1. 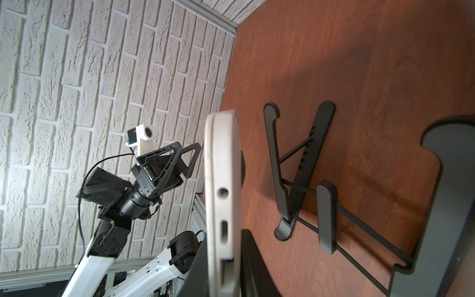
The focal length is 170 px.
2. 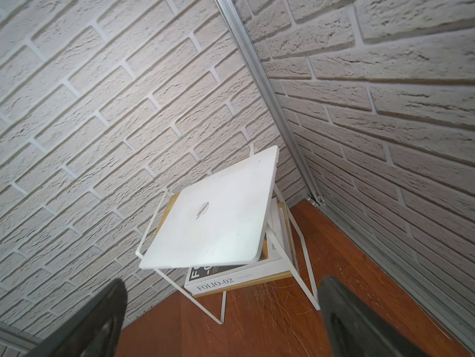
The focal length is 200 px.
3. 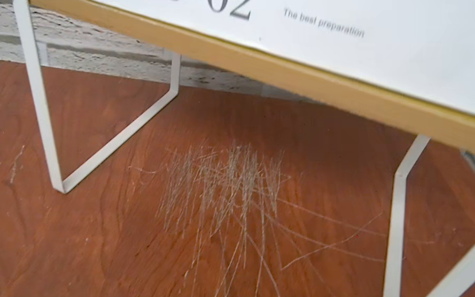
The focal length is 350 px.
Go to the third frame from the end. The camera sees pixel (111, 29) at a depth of 56.8 cm.
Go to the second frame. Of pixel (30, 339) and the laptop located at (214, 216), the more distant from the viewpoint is pixel (30, 339).
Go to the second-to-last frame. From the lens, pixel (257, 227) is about 26.2 cm away.
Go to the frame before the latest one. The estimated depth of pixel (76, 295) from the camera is 71.4 cm.
